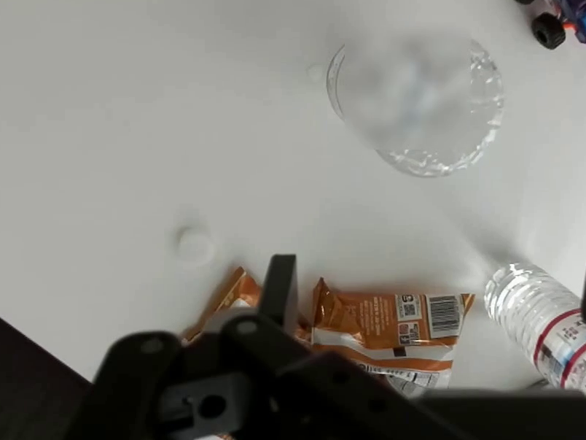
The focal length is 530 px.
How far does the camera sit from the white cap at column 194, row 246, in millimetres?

Somewhere near 433 millimetres.

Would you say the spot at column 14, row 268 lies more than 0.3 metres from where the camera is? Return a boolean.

true

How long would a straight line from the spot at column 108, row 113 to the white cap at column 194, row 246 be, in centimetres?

Somewhere around 11.8 centimetres.

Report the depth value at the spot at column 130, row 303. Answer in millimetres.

Roughly 445 millimetres from the viewpoint.

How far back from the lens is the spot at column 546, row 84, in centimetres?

Roughly 41.7 centimetres.

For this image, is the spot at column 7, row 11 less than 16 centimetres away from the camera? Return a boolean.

false

